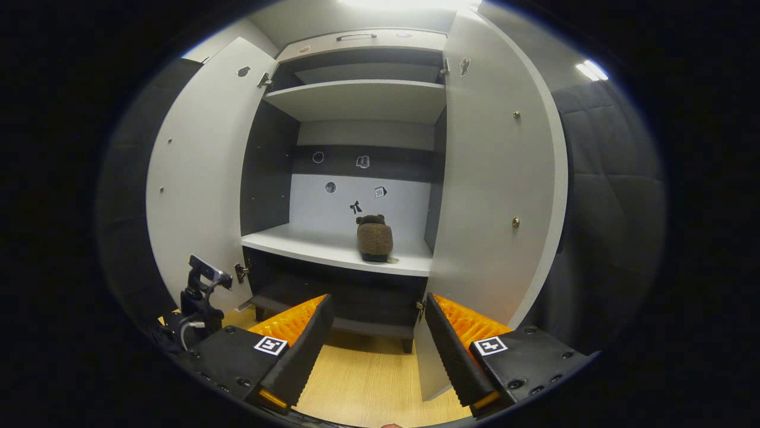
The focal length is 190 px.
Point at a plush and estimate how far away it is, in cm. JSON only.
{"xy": [373, 230], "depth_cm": 37.5}
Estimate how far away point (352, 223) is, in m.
0.637
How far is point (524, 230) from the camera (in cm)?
10.8
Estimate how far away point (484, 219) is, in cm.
17.4
